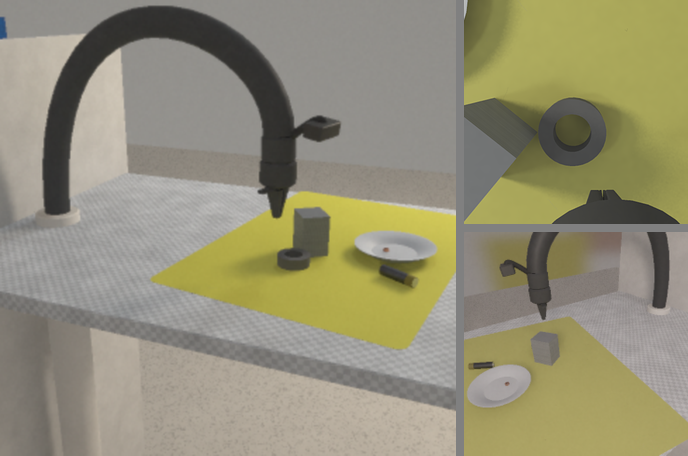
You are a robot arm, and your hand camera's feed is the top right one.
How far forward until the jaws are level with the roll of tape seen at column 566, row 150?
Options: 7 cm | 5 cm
7 cm

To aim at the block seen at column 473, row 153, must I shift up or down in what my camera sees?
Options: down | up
up

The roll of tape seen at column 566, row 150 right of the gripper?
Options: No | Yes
No

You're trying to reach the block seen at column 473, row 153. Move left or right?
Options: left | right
left

